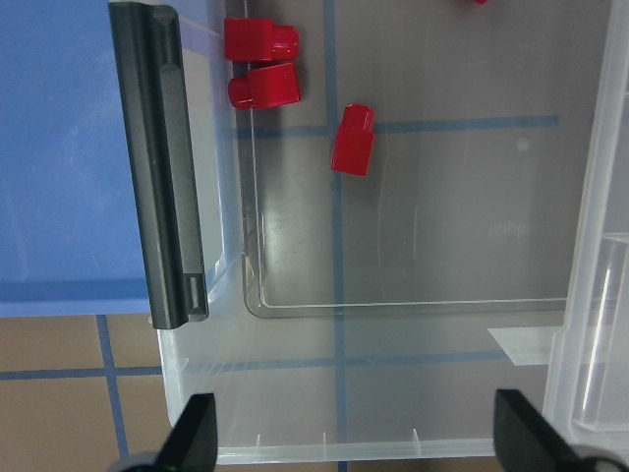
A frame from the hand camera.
How far is the blocks from my fingertips? (in centimeters) No need to be exact. Spell it out.

Twenty-six centimetres

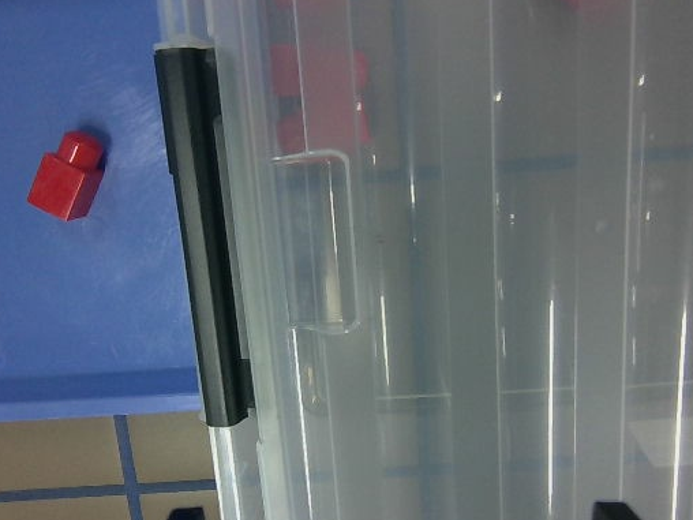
How far is the red block from my fingertips? (in centimeters) No need to be exact. Spell it out.

Thirty-six centimetres

